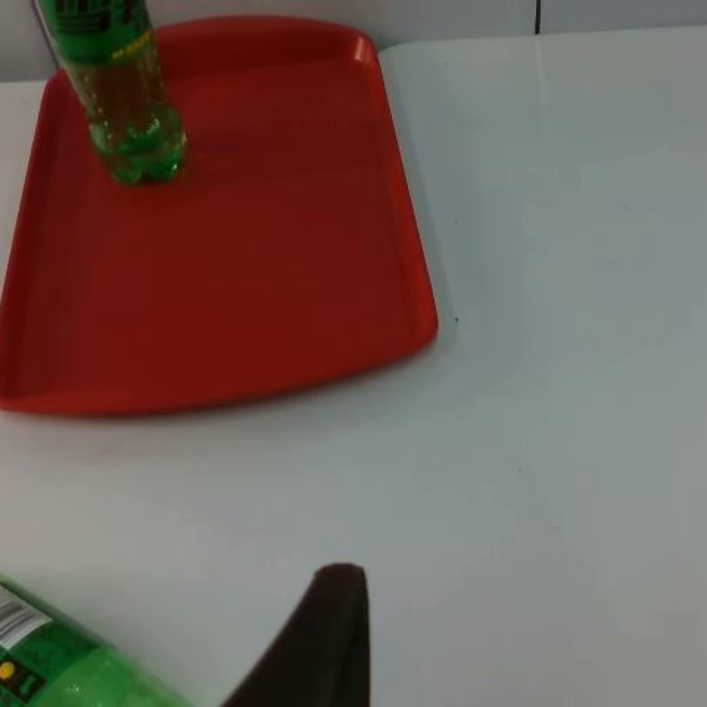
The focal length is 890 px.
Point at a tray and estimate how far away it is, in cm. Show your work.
Position in the image: (230, 280)
Endpoints: (10, 251), (403, 176)
Span in the image = √((403 − 10)² + (251 − 176)²) = 400 px
Physical span ≈ 25.7 cm
Distance = focal length × physical span / span in the image = 890 × 25.7 / 400 = 57.2 cm
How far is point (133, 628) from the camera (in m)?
0.42
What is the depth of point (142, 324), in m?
0.54
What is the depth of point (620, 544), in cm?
42.7
